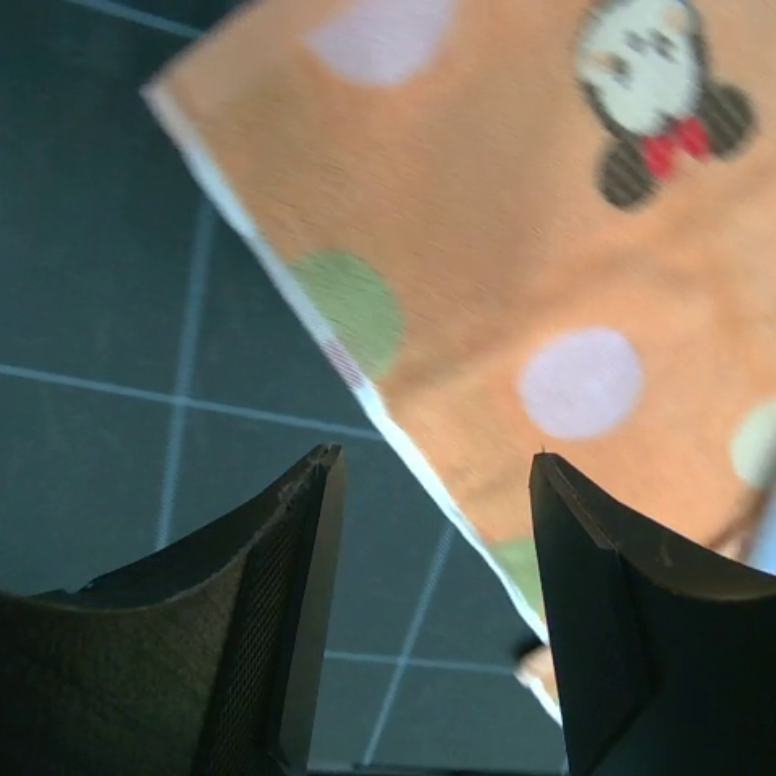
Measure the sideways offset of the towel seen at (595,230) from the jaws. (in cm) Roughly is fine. Right by 5 cm.
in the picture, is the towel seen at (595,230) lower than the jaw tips No.
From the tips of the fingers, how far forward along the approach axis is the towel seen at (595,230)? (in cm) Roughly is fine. 9 cm.
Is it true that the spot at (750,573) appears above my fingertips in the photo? No.
